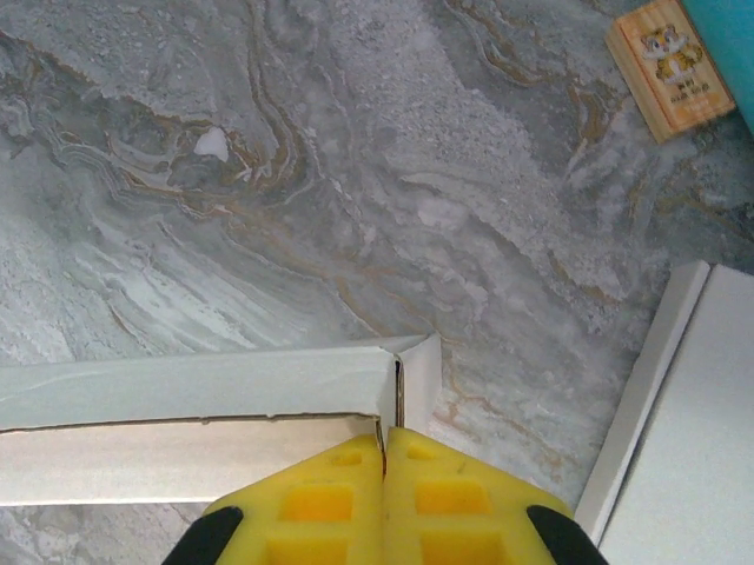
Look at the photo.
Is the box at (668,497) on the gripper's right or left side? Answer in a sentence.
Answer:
With the gripper as reference, the box at (668,497) sits to the right.
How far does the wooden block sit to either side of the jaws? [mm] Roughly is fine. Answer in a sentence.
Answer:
Seen from the wrist camera, the wooden block is offset from the fingertips by 127 millimetres right.
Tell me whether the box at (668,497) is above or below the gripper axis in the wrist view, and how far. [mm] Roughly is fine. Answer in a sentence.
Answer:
According to the wrist camera, the box at (668,497) sits relative to the claw's center line at 76 millimetres down.
